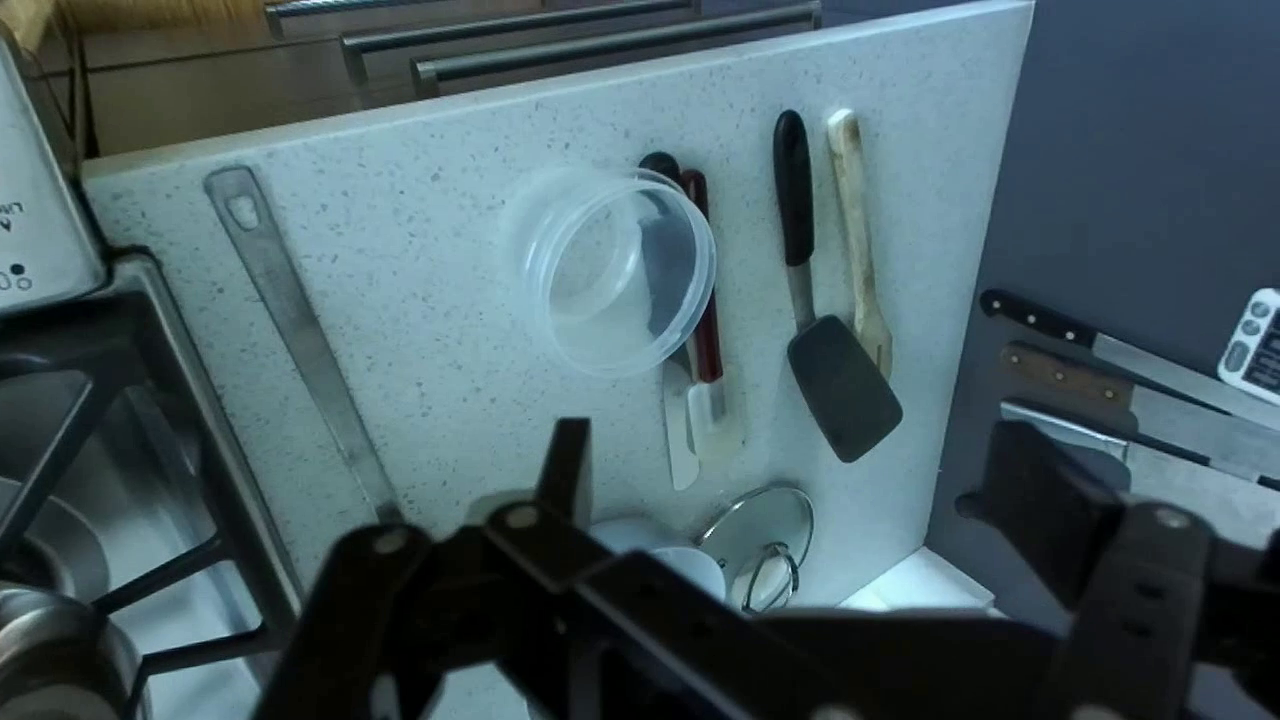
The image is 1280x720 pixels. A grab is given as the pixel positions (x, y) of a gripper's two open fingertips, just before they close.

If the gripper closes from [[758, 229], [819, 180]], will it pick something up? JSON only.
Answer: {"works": true}

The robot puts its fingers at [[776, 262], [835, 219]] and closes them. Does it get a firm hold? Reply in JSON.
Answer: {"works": false, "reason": "off_balance"}

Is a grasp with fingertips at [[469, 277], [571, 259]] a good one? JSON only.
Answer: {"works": true}

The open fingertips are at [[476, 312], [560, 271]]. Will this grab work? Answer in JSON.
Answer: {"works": true}

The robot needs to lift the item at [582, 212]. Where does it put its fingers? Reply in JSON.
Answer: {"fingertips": [[548, 366], [574, 321]]}

